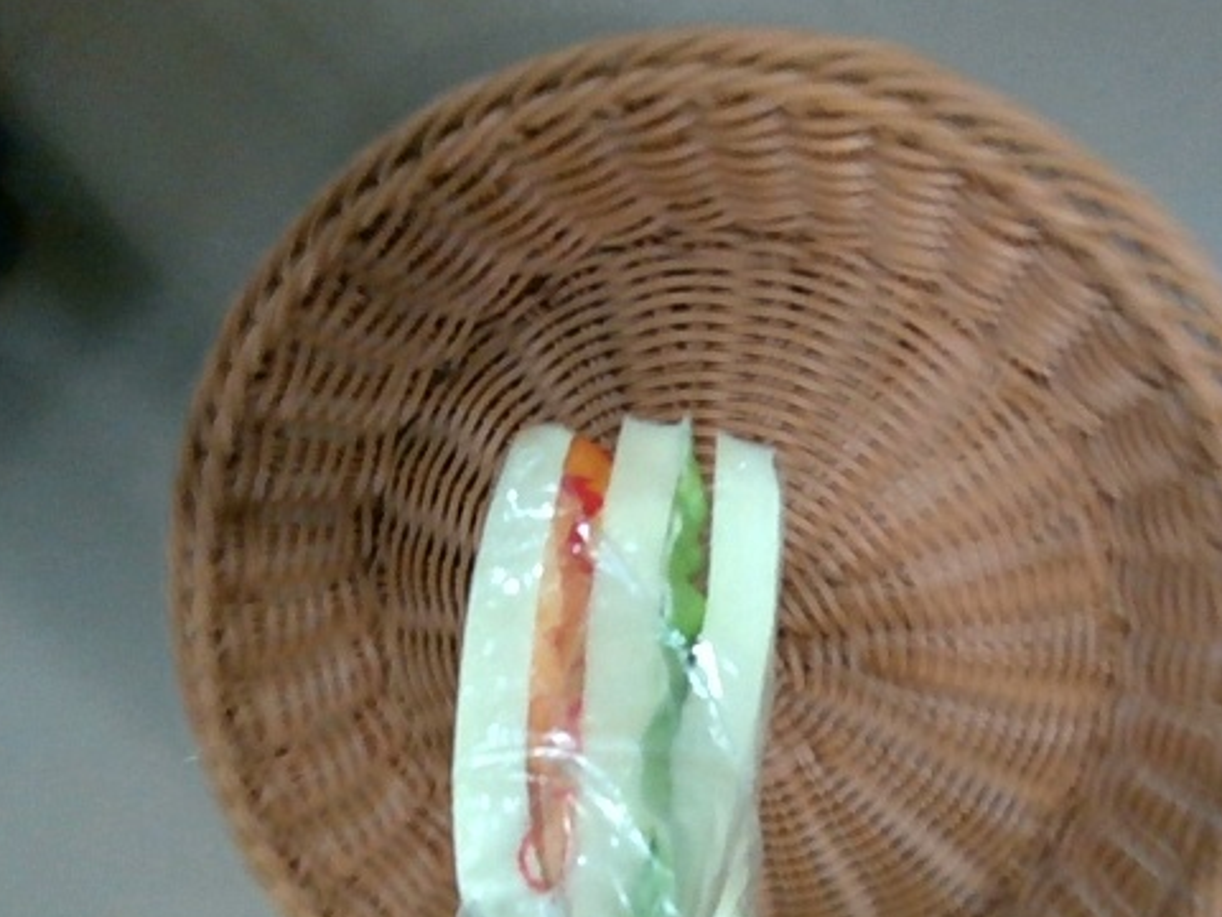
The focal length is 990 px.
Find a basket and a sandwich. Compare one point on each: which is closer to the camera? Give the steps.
Basket: pixel (1017, 587), depth: about 26.9 cm
Sandwich: pixel (609, 734), depth: about 13.7 cm
Comparison: 13.7 < 26.9
Closer: sandwich
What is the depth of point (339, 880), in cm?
28.1
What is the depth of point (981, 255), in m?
0.239
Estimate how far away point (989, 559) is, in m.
0.270
